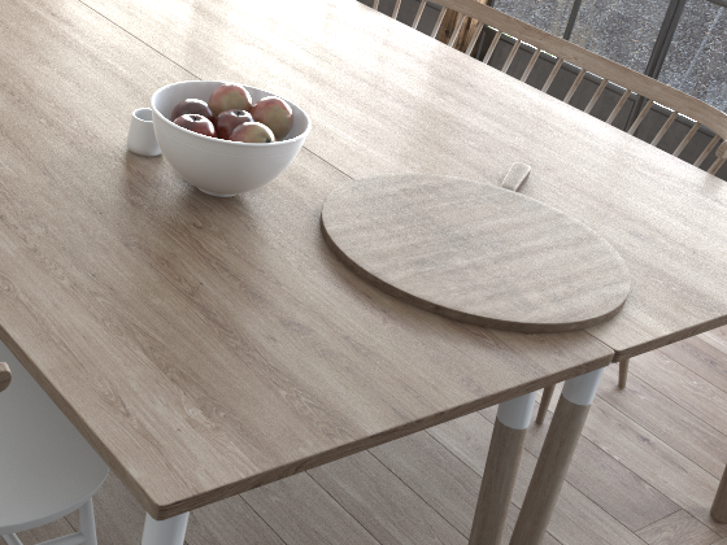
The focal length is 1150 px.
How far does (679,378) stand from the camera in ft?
11.7

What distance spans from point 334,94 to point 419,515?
1.05m

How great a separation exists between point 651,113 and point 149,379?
324cm

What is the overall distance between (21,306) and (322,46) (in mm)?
1676

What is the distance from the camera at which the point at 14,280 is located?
5.94 ft

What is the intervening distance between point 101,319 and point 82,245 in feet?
0.79

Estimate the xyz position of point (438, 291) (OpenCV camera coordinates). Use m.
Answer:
(0.13, 0.03, 2.05)

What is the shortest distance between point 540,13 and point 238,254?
305 centimetres

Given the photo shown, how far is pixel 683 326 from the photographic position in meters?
2.18

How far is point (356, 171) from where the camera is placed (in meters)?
2.49

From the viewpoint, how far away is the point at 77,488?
1846 millimetres

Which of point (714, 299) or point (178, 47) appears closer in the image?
point (714, 299)

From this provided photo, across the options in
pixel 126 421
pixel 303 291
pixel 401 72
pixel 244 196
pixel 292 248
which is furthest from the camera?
pixel 401 72

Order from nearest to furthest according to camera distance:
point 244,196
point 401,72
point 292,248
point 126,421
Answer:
1. point 126,421
2. point 292,248
3. point 244,196
4. point 401,72

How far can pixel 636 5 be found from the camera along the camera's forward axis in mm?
4470

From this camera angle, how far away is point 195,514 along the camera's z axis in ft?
8.32

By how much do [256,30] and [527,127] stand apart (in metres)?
0.82

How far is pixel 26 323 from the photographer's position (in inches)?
67.4

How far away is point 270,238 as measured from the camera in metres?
2.14

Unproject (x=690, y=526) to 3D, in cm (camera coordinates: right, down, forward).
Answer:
(79, 62, 293)

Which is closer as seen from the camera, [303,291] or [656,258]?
[303,291]

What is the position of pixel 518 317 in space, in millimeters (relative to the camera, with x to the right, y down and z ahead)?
(263, 78, 2035)

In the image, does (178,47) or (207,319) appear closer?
(207,319)
